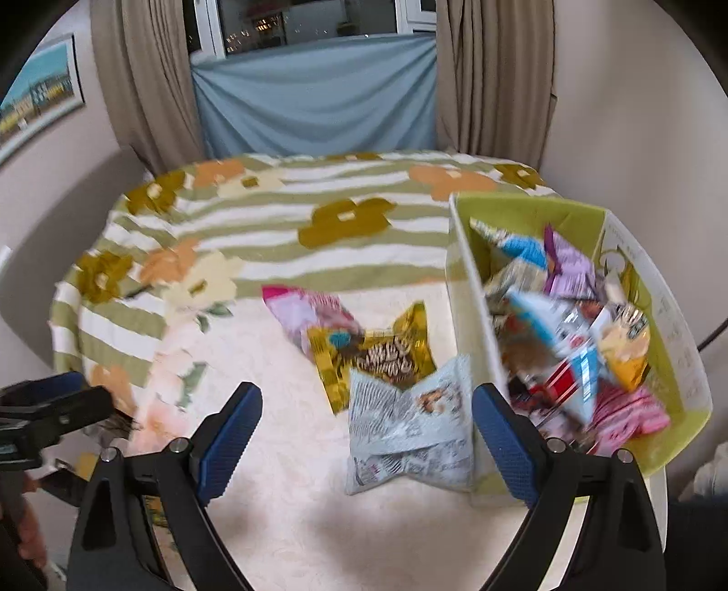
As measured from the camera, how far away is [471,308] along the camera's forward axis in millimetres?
212

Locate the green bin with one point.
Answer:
(655, 318)

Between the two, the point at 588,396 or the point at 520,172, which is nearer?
the point at 588,396

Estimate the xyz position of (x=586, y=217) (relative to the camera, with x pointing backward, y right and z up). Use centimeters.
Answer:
(-27.1, 29.5, 12.5)

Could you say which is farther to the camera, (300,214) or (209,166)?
(209,166)

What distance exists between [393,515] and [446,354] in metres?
0.180

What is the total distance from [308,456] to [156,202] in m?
1.086

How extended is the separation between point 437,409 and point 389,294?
0.192 meters

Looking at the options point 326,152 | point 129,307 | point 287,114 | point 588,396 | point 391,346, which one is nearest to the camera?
point 588,396

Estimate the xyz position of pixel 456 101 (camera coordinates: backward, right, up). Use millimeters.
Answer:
(-901, 391, 895)

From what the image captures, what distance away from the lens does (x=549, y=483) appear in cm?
5.2

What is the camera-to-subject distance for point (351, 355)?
0.820 feet

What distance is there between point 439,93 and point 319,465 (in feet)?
4.345

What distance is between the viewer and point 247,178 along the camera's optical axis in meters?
0.897

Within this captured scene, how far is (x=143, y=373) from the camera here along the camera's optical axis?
1.683 ft

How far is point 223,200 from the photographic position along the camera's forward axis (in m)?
0.843

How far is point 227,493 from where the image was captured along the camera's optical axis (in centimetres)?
22.5

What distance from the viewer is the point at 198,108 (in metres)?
0.948
